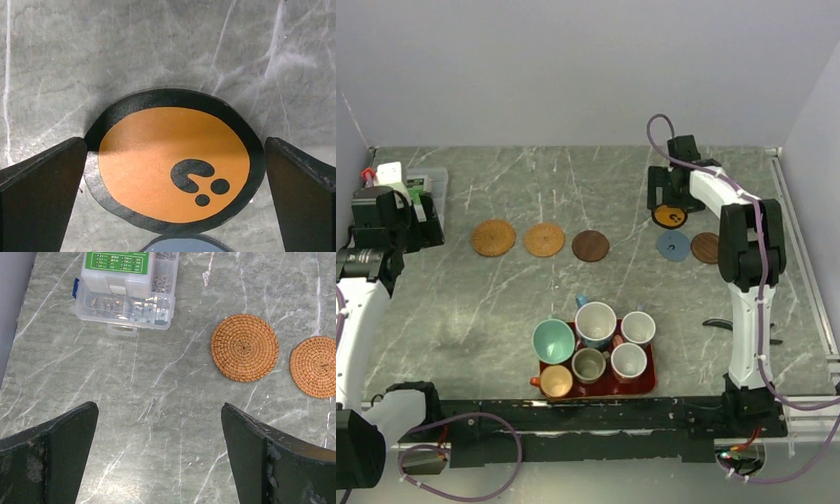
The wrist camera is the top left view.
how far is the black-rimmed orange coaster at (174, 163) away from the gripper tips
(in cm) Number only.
1.4
